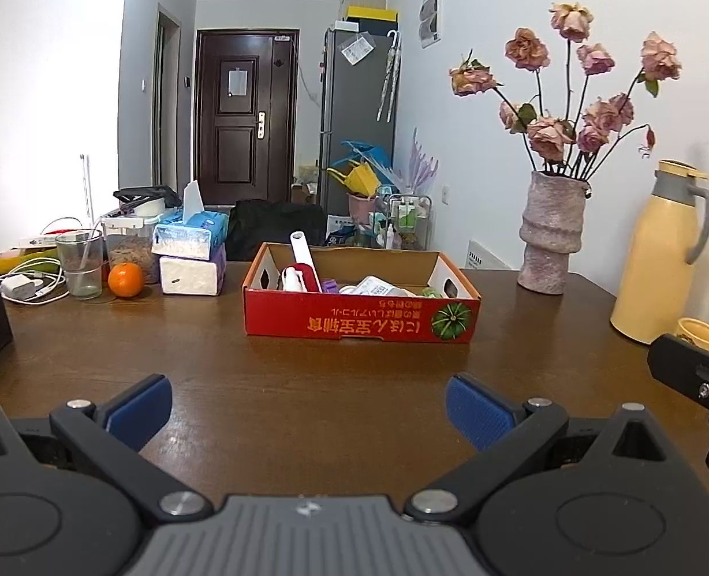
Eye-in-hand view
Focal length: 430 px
**Question:** From where the camera stands, is the yellow thermos near <659, 256> or the spot at pixel <385, 61> closer?
1: the spot at pixel <385, 61> 2: the yellow thermos near <659, 256>
**Answer:** 2: the yellow thermos near <659, 256>

**Question:** How far apart, point to point, are the red cardboard box near <359, 322> and the yellow thermos near <659, 256>?
1: 52 centimeters 2: 81 centimeters
**Answer:** 1: 52 centimeters

**Question:** How far into the scene is the spot at pixel <453, 47>, counting from the camera?
1: 414 centimeters 2: 193 centimeters 3: 42 centimeters 4: 90 centimeters
**Answer:** 2: 193 centimeters

**Question:** How far is the spot at pixel <83, 68> located from the spot at pixel <368, 374>?
1: 119 centimeters 2: 461 centimeters 3: 294 centimeters 4: 187 centimeters
**Answer:** 3: 294 centimeters

**Question:** Would you say the spot at pixel <118, 474> or the spot at pixel <297, 367> is farther from the camera?
1: the spot at pixel <118, 474> 2: the spot at pixel <297, 367>
**Answer:** 2: the spot at pixel <297, 367>

